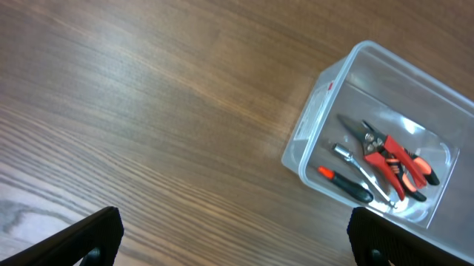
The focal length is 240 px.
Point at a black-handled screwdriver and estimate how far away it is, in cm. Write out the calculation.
Position in the image: (354, 189)
Endpoints: (320, 166), (371, 201)
Size in pixels = √((371 - 320)² + (201 - 166)²) = 62 px
Real size ≈ 9.6 cm
Depth = focal length · real size / size in pixels = 240 · 9.6 / 62 = 37.2 cm
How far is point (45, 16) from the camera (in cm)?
31.3
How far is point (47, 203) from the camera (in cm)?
31.5
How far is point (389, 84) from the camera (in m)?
0.33
